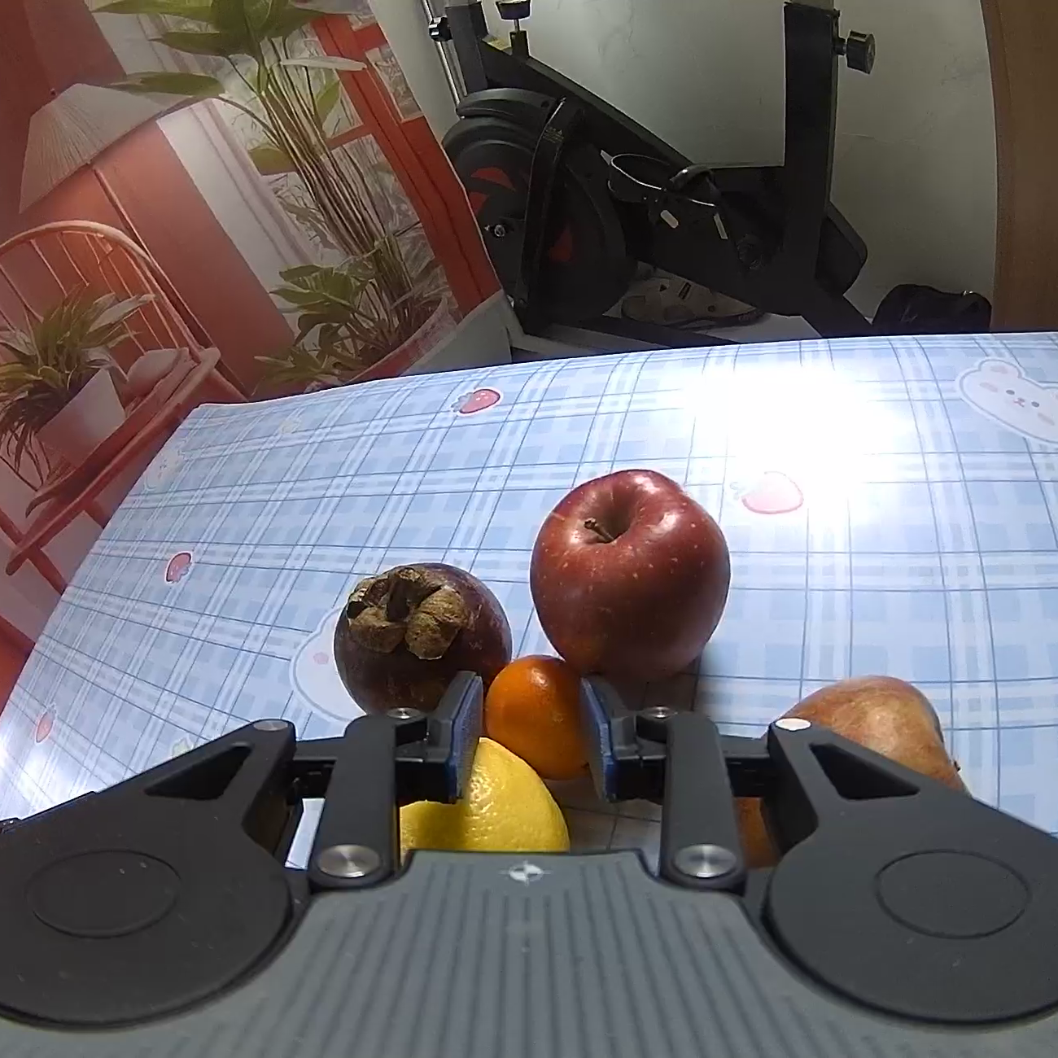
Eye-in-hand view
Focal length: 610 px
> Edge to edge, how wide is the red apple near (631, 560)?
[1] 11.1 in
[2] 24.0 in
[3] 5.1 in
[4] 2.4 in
4
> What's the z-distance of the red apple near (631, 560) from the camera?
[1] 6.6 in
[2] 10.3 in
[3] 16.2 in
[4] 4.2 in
1
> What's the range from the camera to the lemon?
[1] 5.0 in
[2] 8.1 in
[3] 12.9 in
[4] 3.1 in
1
